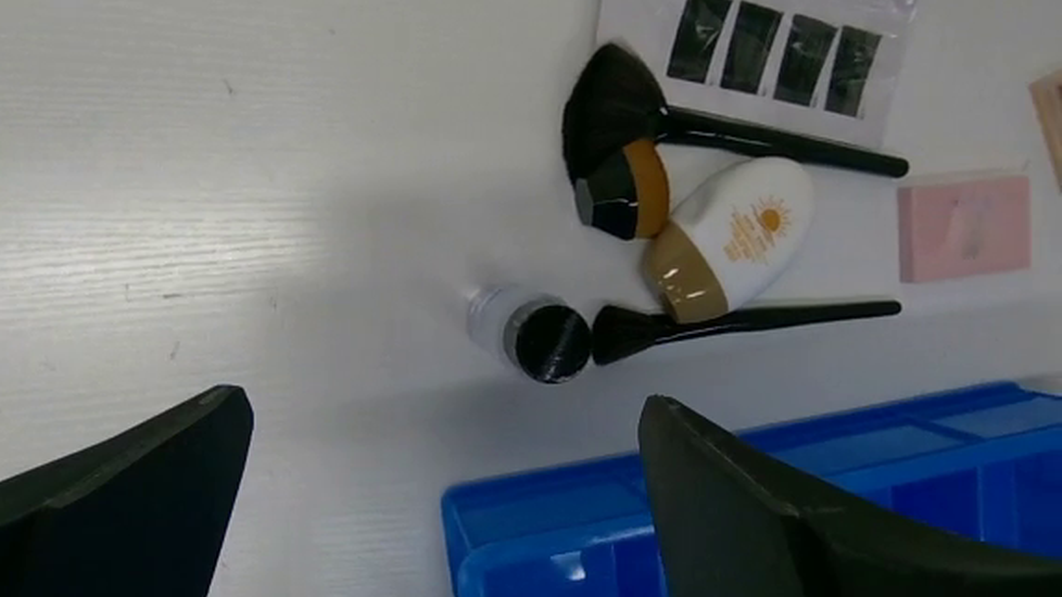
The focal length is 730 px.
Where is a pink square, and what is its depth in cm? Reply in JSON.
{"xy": [960, 227], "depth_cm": 38.5}
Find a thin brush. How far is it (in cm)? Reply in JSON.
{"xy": [623, 332], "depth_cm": 35.5}
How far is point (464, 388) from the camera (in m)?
0.354
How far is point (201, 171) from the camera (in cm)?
32.2
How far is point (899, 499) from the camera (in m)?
0.396
